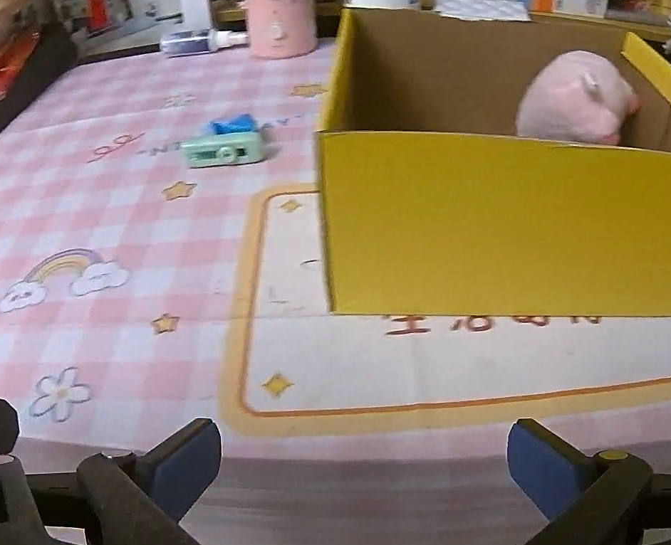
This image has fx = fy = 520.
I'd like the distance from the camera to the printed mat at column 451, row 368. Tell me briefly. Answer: 282 mm from the camera.
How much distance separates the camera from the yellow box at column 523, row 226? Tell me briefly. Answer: 258 mm, roughly.
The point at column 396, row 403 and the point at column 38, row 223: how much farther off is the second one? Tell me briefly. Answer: I'd say 139 mm.
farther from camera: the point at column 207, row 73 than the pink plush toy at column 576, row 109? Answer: yes
